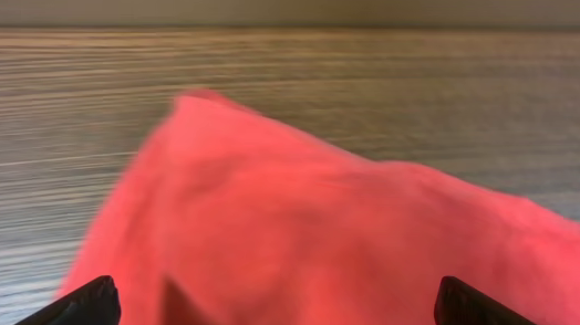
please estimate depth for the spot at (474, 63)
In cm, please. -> Roughly 19.6 cm.
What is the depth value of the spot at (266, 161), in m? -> Roughly 0.153 m.
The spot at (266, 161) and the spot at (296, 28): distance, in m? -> Roughly 0.079 m.
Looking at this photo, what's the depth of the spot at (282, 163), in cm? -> Roughly 15.4 cm.
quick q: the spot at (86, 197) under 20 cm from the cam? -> Yes.
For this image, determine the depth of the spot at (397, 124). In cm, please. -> Roughly 17.4 cm.
